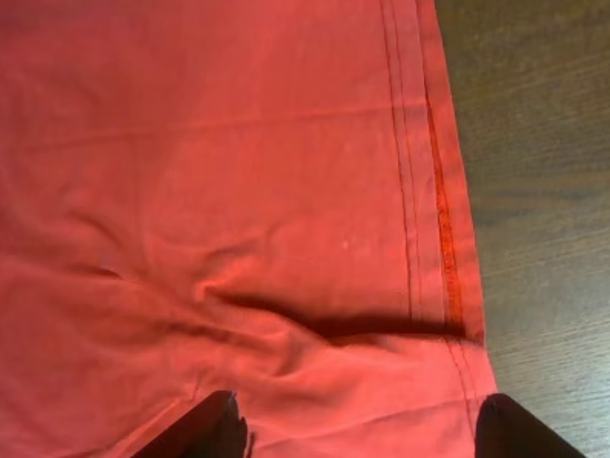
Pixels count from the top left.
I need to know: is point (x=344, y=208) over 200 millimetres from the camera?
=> yes
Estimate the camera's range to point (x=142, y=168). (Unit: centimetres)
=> 30.5 centimetres
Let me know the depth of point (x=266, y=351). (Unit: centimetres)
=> 29.3 centimetres
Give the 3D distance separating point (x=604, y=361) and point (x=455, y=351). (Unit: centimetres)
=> 8.7 centimetres
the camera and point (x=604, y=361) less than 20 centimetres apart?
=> no
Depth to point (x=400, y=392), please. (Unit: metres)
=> 0.281 metres
